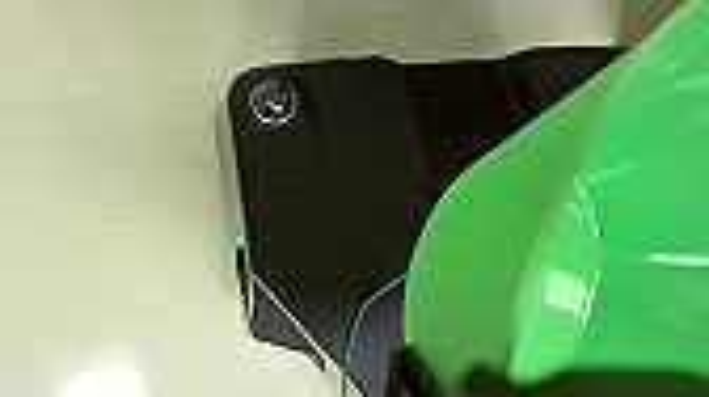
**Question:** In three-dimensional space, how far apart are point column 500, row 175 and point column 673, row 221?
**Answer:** 12 cm

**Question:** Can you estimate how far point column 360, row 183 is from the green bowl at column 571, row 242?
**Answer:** ~28 cm

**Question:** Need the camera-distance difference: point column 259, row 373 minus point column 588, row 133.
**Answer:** Looks like 60 cm.

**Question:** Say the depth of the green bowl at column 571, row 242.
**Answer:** It's 18 cm away.

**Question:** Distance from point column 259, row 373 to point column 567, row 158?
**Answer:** Best guess: 72 cm.

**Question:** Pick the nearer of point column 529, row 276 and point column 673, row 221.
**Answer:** Point column 529, row 276, I think.

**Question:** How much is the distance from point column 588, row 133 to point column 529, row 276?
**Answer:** Just about 4 cm.

